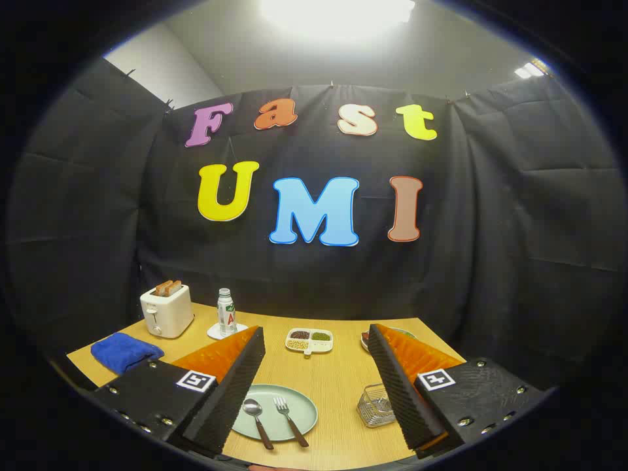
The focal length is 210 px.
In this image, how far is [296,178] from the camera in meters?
0.871

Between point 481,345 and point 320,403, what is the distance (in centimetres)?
80.6

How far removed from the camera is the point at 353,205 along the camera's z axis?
33.42 inches

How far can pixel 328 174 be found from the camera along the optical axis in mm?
863

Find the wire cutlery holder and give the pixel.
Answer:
[375, 404]

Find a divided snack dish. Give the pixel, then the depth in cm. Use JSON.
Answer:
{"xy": [309, 340], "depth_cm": 63.0}

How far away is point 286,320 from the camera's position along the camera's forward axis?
0.812 m

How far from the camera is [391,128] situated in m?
0.855

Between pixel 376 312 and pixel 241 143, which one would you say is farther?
pixel 241 143

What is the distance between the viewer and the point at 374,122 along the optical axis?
2.842ft

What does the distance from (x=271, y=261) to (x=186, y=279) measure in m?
0.472

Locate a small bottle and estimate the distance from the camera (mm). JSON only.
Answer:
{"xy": [226, 313], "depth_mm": 610}

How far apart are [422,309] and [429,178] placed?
0.667m

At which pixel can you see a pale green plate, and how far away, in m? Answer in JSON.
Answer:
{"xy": [302, 400], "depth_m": 0.326}

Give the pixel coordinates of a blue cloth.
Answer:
(122, 350)

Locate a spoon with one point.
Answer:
(254, 411)

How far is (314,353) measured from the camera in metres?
0.571

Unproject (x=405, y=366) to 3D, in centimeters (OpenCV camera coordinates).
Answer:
(4.3, 7.1, 7.6)

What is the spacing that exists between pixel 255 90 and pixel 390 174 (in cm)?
93.3

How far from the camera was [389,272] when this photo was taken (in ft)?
2.715

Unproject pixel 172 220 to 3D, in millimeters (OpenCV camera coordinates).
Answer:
(-718, -97, 920)
